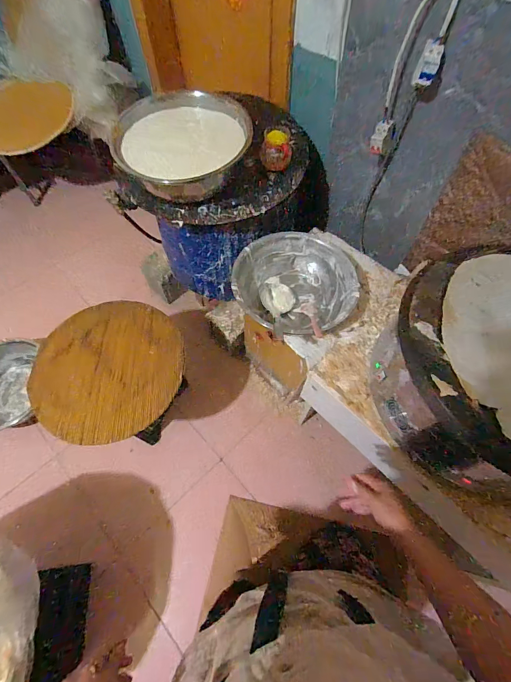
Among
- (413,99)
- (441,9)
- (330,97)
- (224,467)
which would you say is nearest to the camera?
(441,9)

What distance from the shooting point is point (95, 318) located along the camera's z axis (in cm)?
115.3

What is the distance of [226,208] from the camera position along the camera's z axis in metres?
0.96

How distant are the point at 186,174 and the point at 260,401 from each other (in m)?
0.99

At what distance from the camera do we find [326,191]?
1279 mm

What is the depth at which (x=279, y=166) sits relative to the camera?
0.96 m

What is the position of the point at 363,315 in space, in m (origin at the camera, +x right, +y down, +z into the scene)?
(0.348, -0.080, 1.025)

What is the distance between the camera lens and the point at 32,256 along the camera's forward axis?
1839 mm

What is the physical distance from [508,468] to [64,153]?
2256mm

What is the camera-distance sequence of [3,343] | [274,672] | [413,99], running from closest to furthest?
[274,672]
[413,99]
[3,343]

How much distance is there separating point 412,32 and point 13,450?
2126mm

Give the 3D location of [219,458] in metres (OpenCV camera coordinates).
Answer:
(-0.152, 0.507, 1.375)

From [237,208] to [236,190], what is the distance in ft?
0.17

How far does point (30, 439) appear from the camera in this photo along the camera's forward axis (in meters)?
1.58

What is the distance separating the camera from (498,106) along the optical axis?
75.3cm

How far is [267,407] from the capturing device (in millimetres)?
1501

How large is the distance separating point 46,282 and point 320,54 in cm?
179.6

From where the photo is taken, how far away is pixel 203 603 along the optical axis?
1.12m

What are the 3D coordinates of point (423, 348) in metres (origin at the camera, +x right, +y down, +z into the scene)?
(0.338, 0.015, 0.640)

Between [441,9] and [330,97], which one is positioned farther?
[330,97]

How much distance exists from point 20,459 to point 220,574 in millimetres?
1105

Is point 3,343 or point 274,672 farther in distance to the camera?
point 3,343
